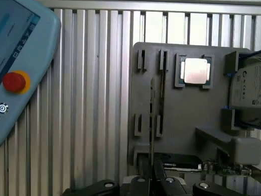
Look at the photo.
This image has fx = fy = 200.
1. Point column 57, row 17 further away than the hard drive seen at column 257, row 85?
Yes
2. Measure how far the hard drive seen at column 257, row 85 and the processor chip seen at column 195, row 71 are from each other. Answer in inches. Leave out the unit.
3.8
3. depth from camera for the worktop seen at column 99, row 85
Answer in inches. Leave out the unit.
13.9
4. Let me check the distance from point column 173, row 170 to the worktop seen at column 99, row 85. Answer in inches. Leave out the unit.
7.4
